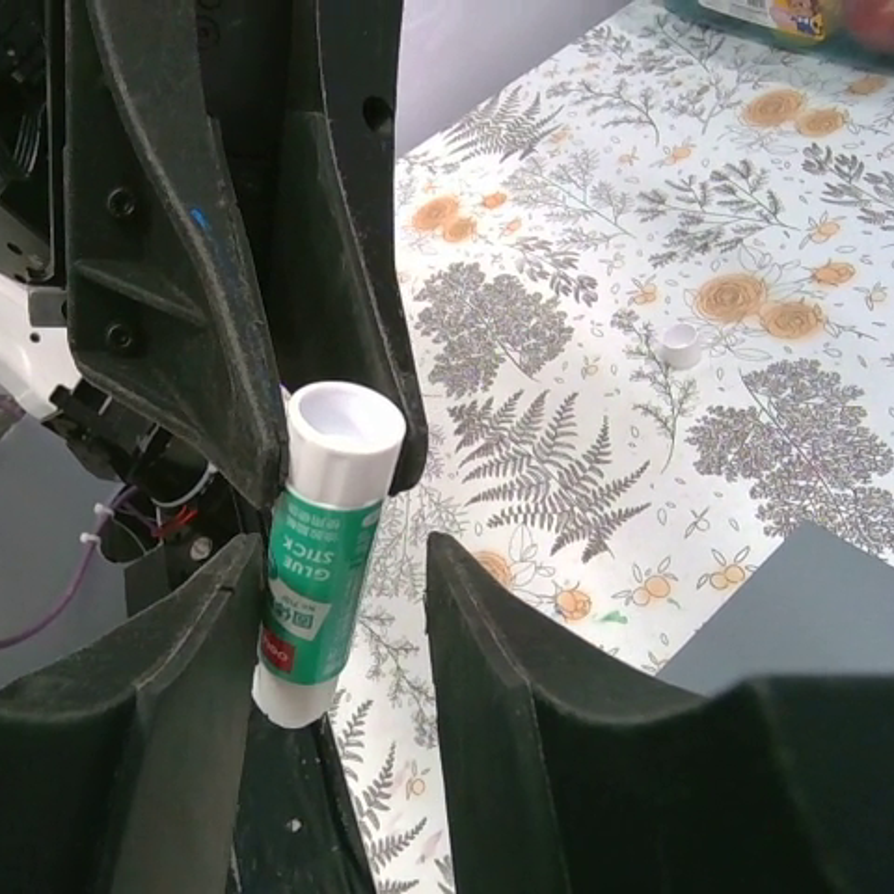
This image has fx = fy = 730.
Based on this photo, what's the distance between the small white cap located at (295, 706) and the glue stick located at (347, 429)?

6.7 cm

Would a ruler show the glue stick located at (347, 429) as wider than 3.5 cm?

No.

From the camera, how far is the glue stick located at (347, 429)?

11.8 cm or so.

